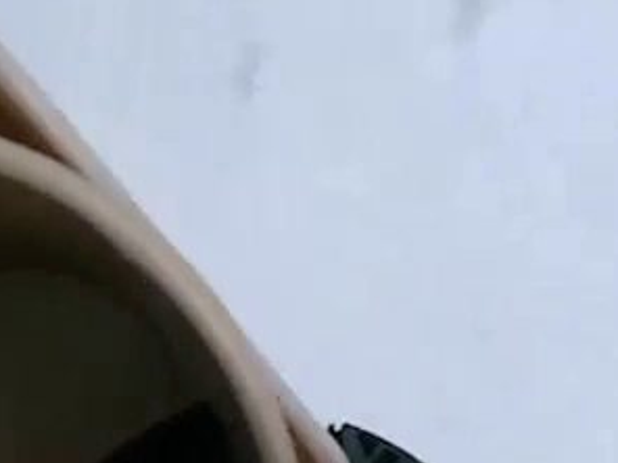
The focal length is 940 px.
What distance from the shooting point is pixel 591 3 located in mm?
288

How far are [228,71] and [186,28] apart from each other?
16mm

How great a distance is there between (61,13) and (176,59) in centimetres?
3.3

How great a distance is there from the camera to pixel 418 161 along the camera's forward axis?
0.903ft

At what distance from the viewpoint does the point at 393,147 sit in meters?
0.274

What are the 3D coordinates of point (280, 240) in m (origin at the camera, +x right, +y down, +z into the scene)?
(-0.008, 0.003, 0.266)

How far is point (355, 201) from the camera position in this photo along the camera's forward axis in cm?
27.1

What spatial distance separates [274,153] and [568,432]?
0.120 m

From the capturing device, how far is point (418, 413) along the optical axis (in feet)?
0.883

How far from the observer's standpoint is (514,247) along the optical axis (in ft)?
0.913

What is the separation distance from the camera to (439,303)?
0.895 ft

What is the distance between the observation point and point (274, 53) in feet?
0.886

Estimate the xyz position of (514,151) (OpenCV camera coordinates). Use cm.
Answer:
(6.1, -2.4, 28.0)

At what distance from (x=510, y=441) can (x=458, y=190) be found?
0.075m

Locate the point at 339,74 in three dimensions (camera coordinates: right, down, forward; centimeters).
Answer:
(0.9, -4.5, 27.3)

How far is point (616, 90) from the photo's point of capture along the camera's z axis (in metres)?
0.288

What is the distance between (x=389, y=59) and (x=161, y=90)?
66 mm

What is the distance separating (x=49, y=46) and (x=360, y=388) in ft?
0.419
